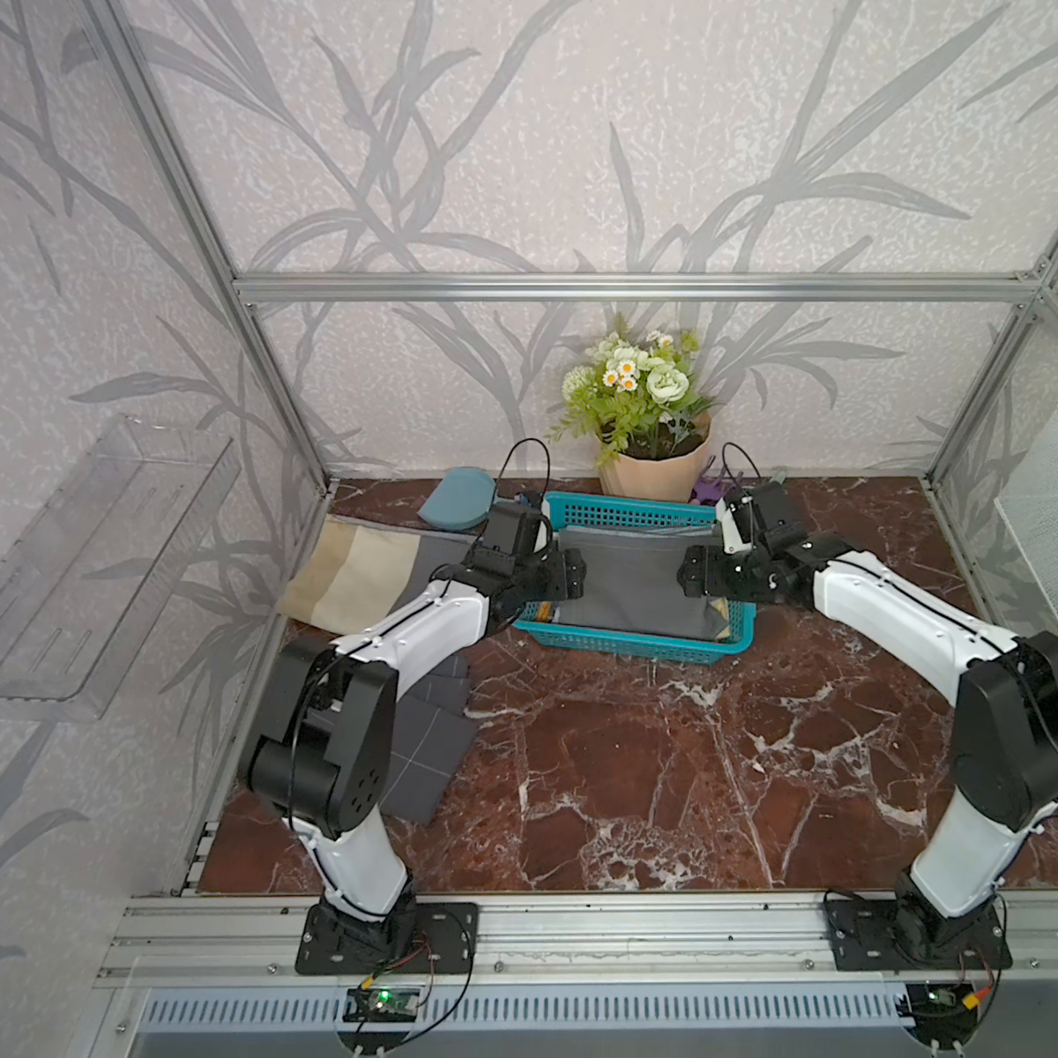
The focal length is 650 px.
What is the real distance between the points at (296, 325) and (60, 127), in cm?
36.8
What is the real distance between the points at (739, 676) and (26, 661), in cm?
84.1
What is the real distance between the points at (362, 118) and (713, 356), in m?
0.605
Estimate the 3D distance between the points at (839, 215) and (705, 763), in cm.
78.6
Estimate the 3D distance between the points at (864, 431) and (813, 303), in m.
0.303
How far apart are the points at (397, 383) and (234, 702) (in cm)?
57.2
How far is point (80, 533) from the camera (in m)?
0.714
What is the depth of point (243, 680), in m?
1.021
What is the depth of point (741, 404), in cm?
116.7
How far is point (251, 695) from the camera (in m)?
1.000
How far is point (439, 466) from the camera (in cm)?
126.8
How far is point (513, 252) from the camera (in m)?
0.943
